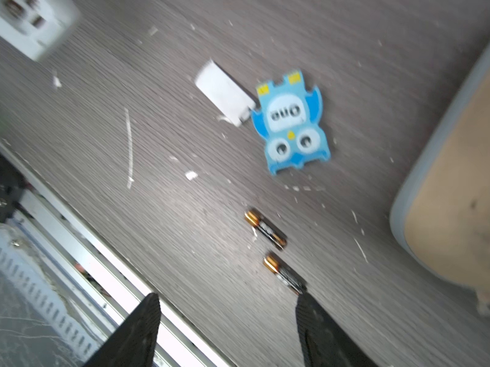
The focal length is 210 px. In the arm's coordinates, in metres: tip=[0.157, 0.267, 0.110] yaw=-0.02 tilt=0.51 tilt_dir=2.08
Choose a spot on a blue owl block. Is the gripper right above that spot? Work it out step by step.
Blue owl block: pixel (290, 127)
Where the gripper would land: (256, 238)
Error right in the picture ~ 0.029 m
Error up in the picture ~ 0.091 m
Picture right, in the arm's axes = (cos(yaw), sin(yaw)) = (cos(-0.02), sin(-0.02)) = (1.000, -0.020)
Picture up, in the arm's axes = (-sin(yaw), cos(yaw)) = (0.020, 1.000)
Move = error right * picture right + error up * picture up = 0.029 * (1.000, -0.020) + 0.091 * (0.020, 1.000) = (0.031, 0.090) m
Target = tip + move = (0.157, 0.267) + (0.031, 0.090) = (0.188, 0.357) m
Distance to move = sqrt(0.031**2 + 0.090**2) = 0.095 m
Lined up (within 0.02 m)? 0.095 >= 0.02, so no
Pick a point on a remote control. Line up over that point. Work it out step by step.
Remote control: pixel (28, 25)
Where the gripper would land: (256, 238)
Error right in the picture ~ -0.139 m
Error up in the picture ~ 0.149 m
Picture right, in the arm's axes = (cos(yaw), sin(yaw)) = (cos(-0.02), sin(-0.02)) = (1.000, -0.020)
Picture up, in the arm's axes = (-sin(yaw), cos(yaw)) = (0.020, 1.000)
Move = error right * picture right + error up * picture up = -0.139 * (1.000, -0.020) + 0.149 * (0.020, 1.000) = (-0.136, 0.152) m
Target = tip + move = (0.157, 0.267) + (-0.136, 0.152) = (0.021, 0.419) m
Distance to move = sqrt((-0.136)**2 + 0.152**2) = 0.204 m
Lined up to begin with (within 0.02 m)? 0.204 >= 0.02, so no
